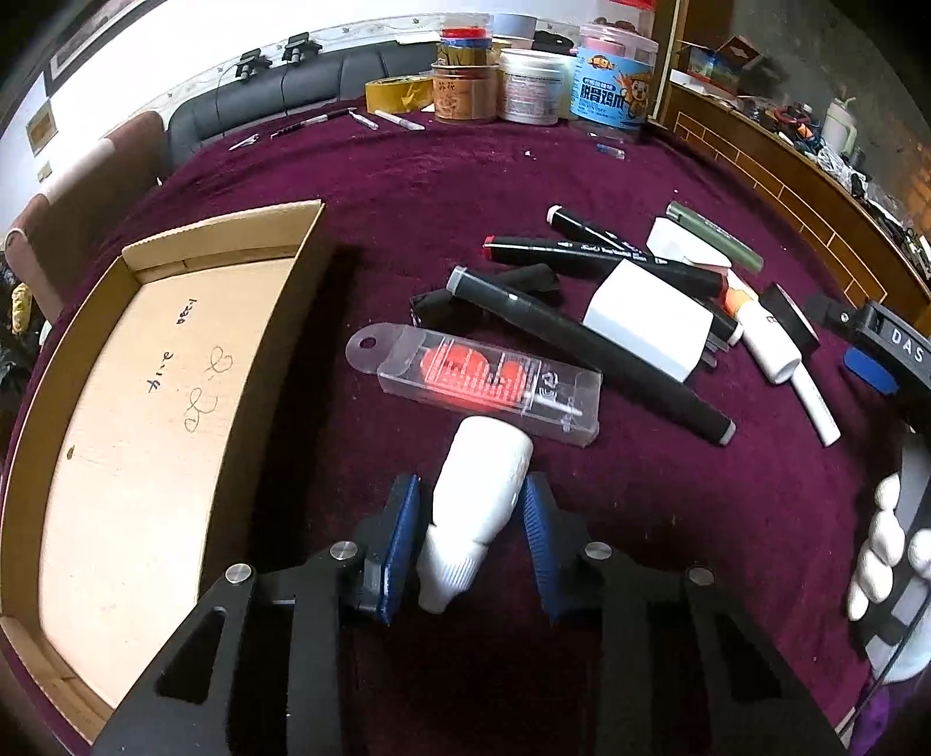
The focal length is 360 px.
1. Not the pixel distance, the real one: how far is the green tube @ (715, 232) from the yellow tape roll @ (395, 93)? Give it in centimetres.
Approx. 44.5 cm.
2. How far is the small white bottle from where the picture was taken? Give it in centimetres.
Approx. 9.9 cm.
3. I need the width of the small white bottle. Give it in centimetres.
Approx. 2.3 cm.
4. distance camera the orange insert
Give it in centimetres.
Approx. 13.4 cm.
